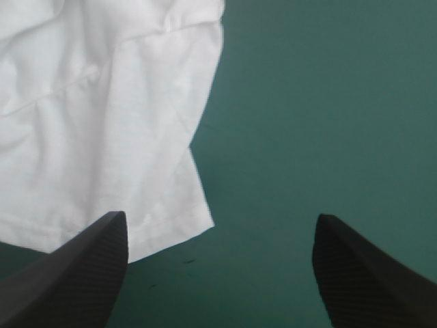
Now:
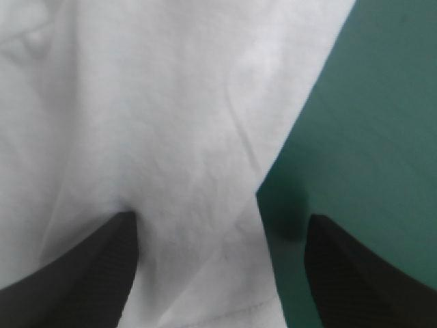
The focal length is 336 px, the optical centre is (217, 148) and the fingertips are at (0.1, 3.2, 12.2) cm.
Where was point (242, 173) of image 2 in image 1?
[181, 133]
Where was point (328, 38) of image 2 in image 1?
[209, 75]
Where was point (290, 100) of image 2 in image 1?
[200, 100]
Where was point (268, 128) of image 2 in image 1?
[191, 112]
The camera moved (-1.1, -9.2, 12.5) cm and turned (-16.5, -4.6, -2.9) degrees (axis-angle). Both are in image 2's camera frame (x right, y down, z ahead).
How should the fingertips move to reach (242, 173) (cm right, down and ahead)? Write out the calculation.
Match in image 1: (181, 133)
Lens distortion: small
Without the rotation = (181, 133) rotated by (16.5, 4.6, 2.9) degrees = (210, 31)
Disparity in y = 31 − 173 = -142 px
Pixels from centre = 31 − 148 = -117 px
Depth = (focal length × move down − pixels from centre × move ahead) / disparity = (336 × (-9.2) − (-117) × 12.5) / (-142) = (-3091.2 − (-1462.5)) / (-142) = -1628.7 / (-142) = 11.5 cm
Right of the camera = (x − centre x) × depth / focal length = (242 − 217) × 11.5 / 336 = 0.9 cm
Down from the camera = (y − centre y) × depth / focal length = (173 − 148) × 11.5 / 336 = 0.9 cm
From the fingertips = (right, down, depth) − fingertips = (0.9, 0.9, 11.5) − (0.1, 3.2, 12.2) = (0.8, -2.3, -0.7) cm
Between the fingers? no
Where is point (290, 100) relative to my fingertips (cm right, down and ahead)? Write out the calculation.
Match in image 1: (200, 100)
Lens distortion: small
Without the rotation = (200, 100) rotated by (16.5, 4.6, 2.9) degrees = (232, -6)
Disparity in y = -6 − 100 = -106 px
Pixels from centre = -6 − 148 = -154 px
Depth = (focal length × move down − pixels from centre × move ahead) / disparity = (336 × (-9.2) − (-154) × 12.5) / (-106) = (-3091.2 − (-1925)) / (-106) = -1166.2 / (-106) = 11.0 cm
Right of the camera = (x − centre x) × depth / focal length = (290 − 217) × 11.0 / 336 = 2.4 cm
Down from the camera = (y − centre y) × depth / focal length = (100 − 148) × 11.0 / 336 = -1.6 cm
From the fingertips = (right, down, depth) − fingertips = (2.4, -1.6, 11.0) − (0.1, 3.2, 12.2) = (2.3, -4.8, -1.2) cm
Between the fingers? no
